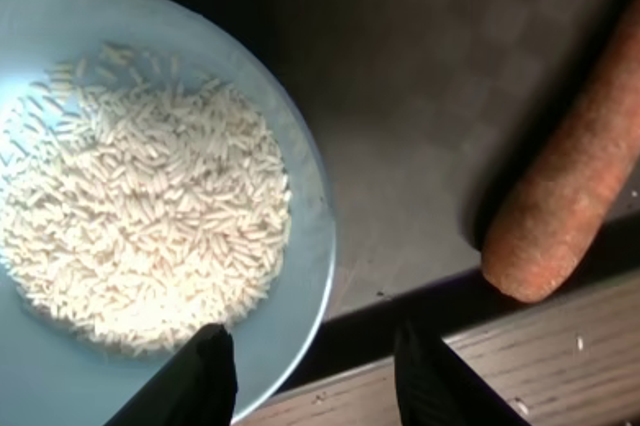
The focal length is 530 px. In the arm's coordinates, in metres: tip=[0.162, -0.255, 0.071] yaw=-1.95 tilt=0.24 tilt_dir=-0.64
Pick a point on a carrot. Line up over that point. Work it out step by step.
Carrot: at (545, 225)
Spot straight below the gripper: (290, 211)
Offset right in the image ≈ 0.072 m
Offset up in the image ≈ 0.004 m
Image right, in the arm's axes = (cos(yaw), sin(yaw)) = (cos(-1.95), sin(-1.95)) = (-0.370, -0.929)
Image up, in the arm's axes = (-sin(yaw), cos(yaw)) = (0.929, -0.370)
Move = offset right × image right + offset up × image up = 0.072 × (-0.370, -0.929) + 0.004 × (0.929, -0.370) = (-0.023, -0.068) m
New position = tip + move = (0.162, -0.255) + (-0.023, -0.068) = (0.139, -0.323) m
Distance to move = √((-0.023)² + (-0.068)²) = 0.072 m
Lined up before the move (within 0.02 m)? 0.072 ≥ 0.02, so no
